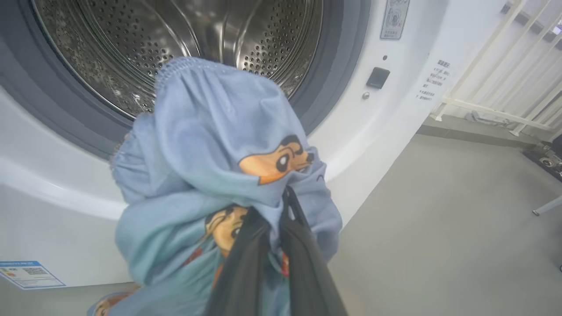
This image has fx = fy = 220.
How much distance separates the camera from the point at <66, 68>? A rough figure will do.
I'd estimate 23 cm.
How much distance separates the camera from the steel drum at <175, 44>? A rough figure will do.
I'd estimate 48 cm.
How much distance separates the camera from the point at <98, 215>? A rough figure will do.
I'd estimate 26 cm.
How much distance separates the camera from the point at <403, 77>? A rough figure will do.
I'd estimate 23 cm.
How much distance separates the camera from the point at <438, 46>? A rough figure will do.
I'd estimate 20 cm.
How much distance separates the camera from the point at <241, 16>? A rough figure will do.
I'd estimate 46 cm.
